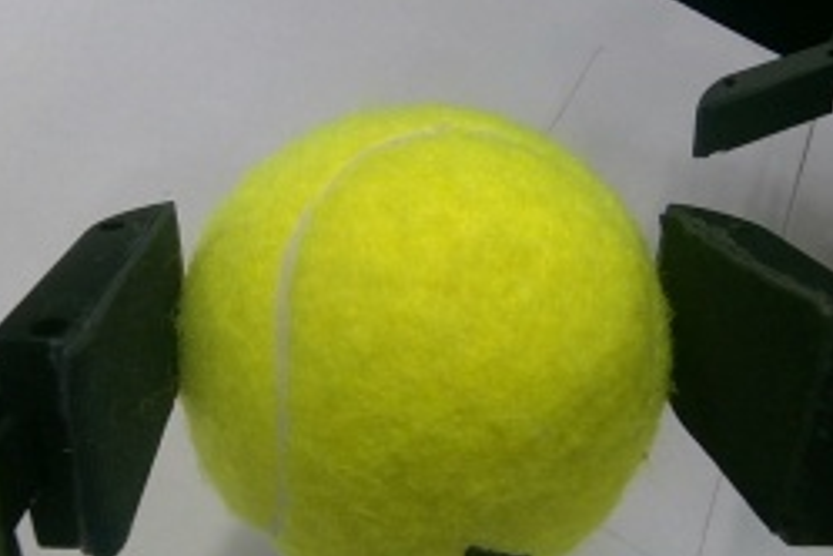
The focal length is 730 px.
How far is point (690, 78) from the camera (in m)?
0.30
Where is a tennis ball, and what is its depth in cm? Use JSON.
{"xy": [426, 360], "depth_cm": 7.9}
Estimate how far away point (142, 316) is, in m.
0.09
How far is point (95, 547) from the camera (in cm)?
8.2
